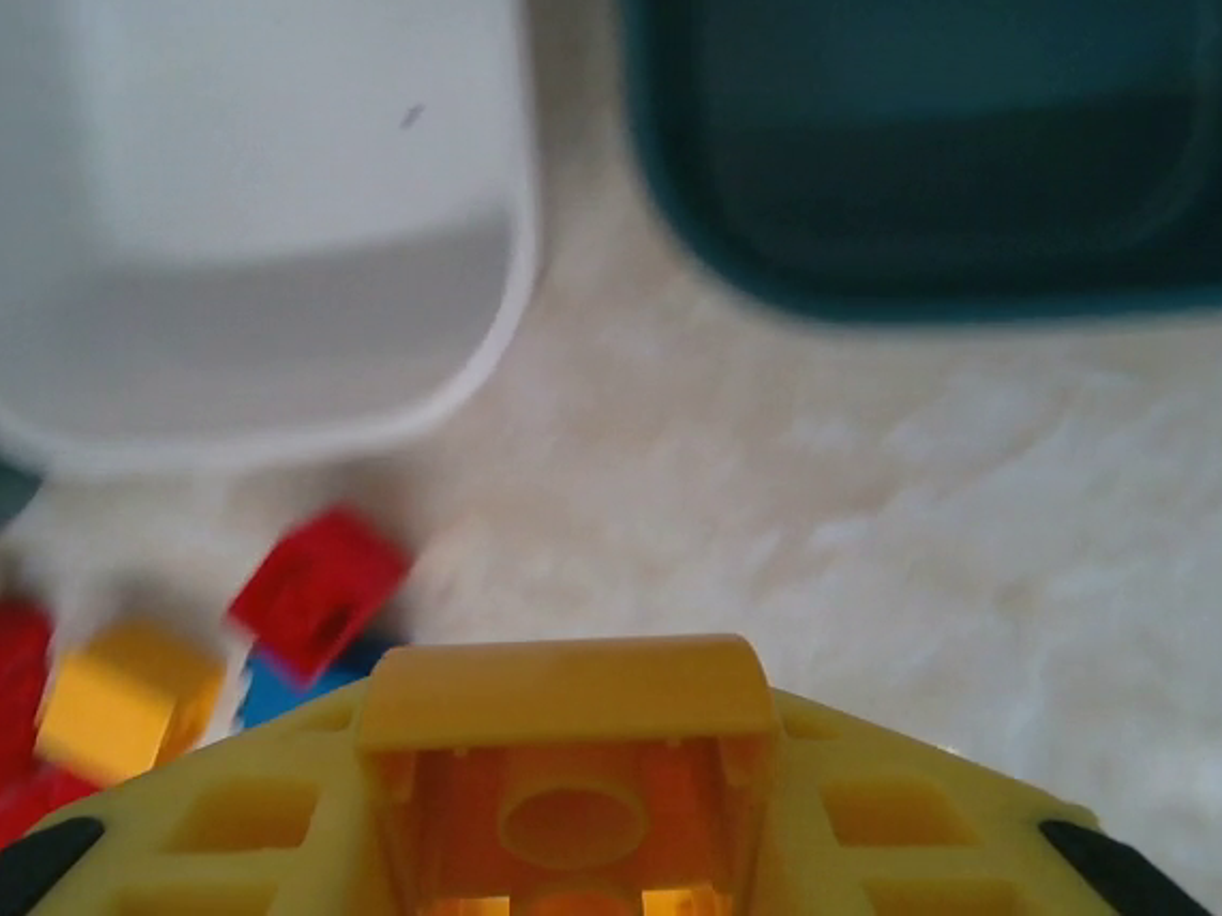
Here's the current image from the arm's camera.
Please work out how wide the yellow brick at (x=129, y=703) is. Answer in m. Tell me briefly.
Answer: About 0.047 meters, judging by the image.
